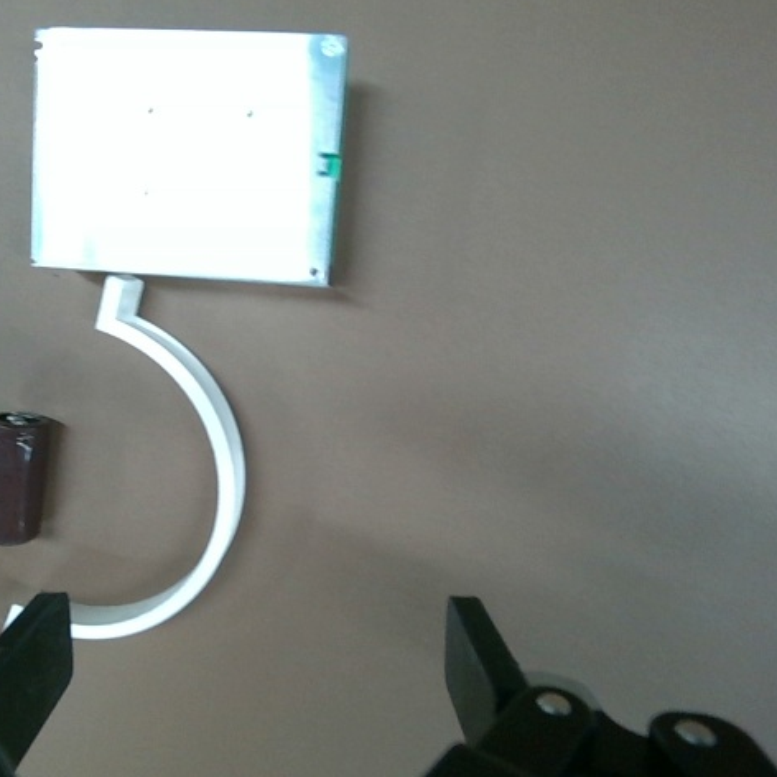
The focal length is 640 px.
Question: As the camera sees it, on which side, right or left, is the white curved strip at (231, 466) free to be touched without a sideways swipe also catching the electrolytic capacitor at (18, 478)?
Answer: right

Question: Of the gripper's right or left sides in the wrist camera view, which one has the electrolytic capacitor at (18, 478)?
Answer: left

